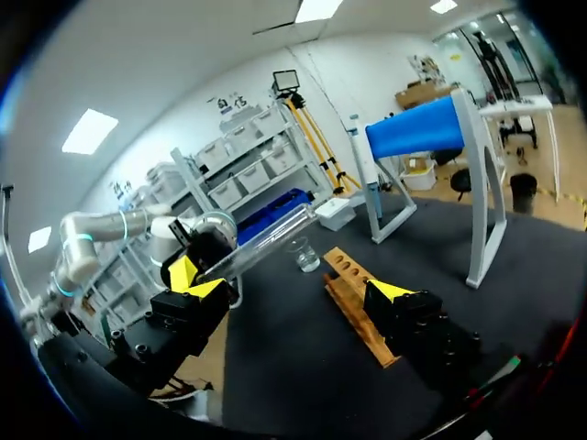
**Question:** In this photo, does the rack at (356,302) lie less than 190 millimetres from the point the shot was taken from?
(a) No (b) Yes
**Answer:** a

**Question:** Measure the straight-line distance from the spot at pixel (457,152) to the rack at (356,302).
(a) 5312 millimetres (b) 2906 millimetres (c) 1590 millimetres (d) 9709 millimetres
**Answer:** c

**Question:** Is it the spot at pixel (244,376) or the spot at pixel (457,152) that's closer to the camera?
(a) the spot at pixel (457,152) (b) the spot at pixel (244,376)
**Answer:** b

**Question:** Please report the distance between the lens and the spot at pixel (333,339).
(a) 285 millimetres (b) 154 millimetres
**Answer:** a

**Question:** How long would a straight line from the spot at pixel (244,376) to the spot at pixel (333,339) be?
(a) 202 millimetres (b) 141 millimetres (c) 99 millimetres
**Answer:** a

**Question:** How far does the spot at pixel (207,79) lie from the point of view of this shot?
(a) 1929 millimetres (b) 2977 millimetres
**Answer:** a

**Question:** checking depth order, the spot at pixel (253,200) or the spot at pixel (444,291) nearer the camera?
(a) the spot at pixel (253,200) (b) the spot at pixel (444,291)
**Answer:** b

